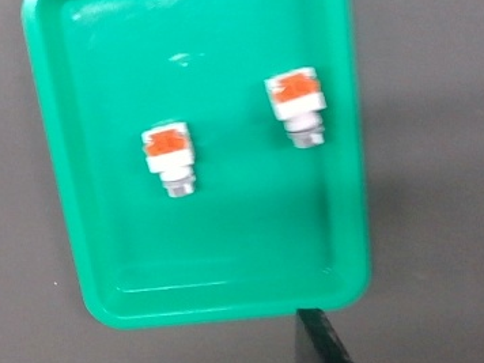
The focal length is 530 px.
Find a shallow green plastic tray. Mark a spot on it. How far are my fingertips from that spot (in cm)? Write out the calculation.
Where the fingertips would meet: at (143, 345), depth ≈ 16.4 cm
Shallow green plastic tray: at (143, 41), depth ≈ 46.4 cm
Forward = object depth - fingertip depth = 46.4 - 16.4 = 30.0 cm
Right of the fingertips ≈ -1.9 cm
Down from the fingertips ≈ -15.4 cm
Distance = √(forward² + right² + down²) = √(30.0² + (-1.9)² + (-15.4)²) = 33.8 cm
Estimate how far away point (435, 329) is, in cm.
50.7
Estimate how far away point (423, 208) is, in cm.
47.9
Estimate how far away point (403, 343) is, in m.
0.513
